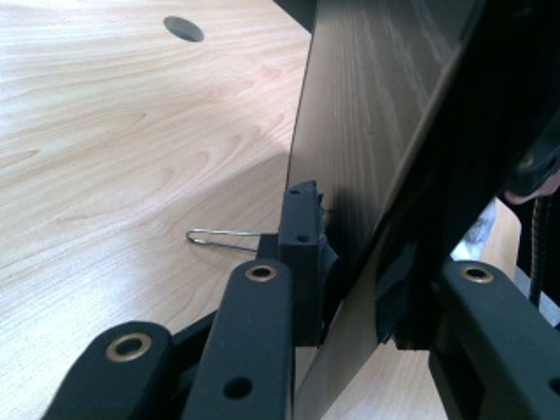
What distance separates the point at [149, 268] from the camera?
26.6 centimeters
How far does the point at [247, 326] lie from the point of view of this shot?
6.3 centimeters
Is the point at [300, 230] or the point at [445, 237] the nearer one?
the point at [445, 237]
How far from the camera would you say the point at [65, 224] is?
25.9 centimeters
